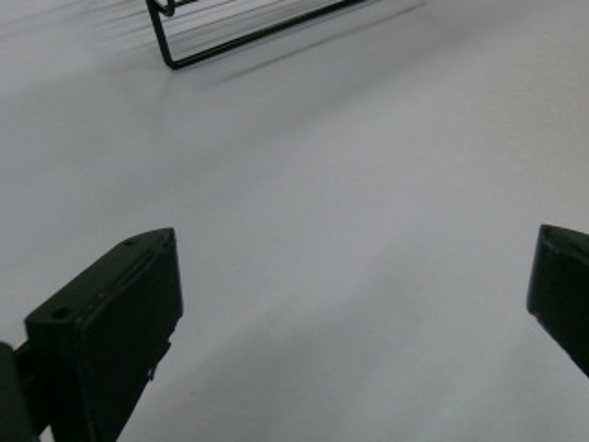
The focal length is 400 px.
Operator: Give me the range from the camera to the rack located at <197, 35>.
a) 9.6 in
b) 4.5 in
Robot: a) 9.6 in
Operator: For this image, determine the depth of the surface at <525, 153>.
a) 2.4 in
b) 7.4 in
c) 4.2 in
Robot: b) 7.4 in
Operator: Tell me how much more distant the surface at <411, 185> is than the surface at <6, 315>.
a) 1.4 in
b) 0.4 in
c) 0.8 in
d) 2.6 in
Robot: a) 1.4 in
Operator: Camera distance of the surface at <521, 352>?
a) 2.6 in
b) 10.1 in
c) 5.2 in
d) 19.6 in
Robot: c) 5.2 in
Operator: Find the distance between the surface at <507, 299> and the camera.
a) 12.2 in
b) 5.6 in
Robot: b) 5.6 in
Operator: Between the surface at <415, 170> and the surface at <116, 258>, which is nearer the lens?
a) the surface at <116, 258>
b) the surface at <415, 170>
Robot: a) the surface at <116, 258>
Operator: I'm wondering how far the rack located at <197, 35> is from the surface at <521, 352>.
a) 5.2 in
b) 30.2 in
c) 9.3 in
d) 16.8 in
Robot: c) 9.3 in
